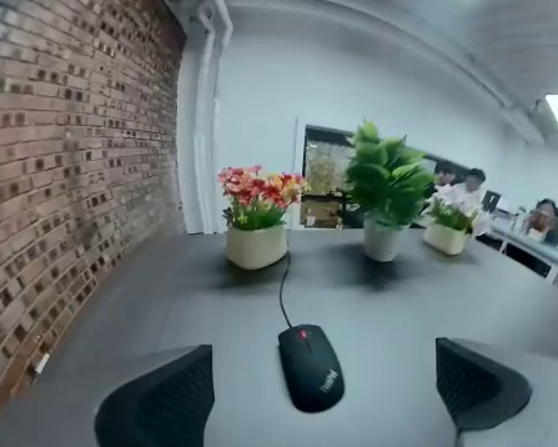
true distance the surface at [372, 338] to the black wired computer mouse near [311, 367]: 10.3 cm.
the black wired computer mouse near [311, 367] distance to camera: 14.9 cm.
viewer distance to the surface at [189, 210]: 227.9 cm.
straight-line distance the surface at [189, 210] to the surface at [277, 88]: 167.6 cm.
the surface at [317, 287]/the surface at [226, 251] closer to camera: The surface at [317, 287].
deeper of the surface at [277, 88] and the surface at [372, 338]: The surface at [277, 88].
